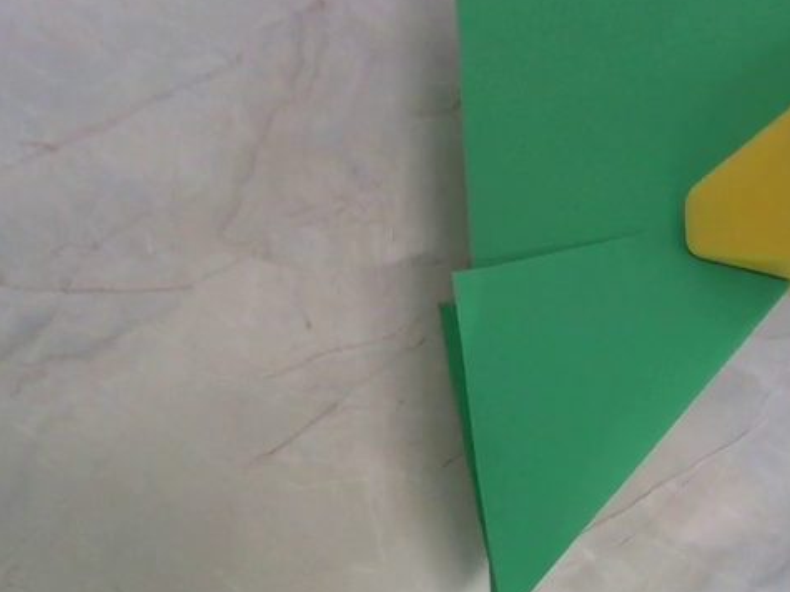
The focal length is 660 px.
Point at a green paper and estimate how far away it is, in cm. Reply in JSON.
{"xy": [586, 346], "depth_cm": 15.6}
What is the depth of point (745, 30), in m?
0.151
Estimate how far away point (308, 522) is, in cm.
17.3
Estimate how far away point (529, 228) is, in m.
0.167
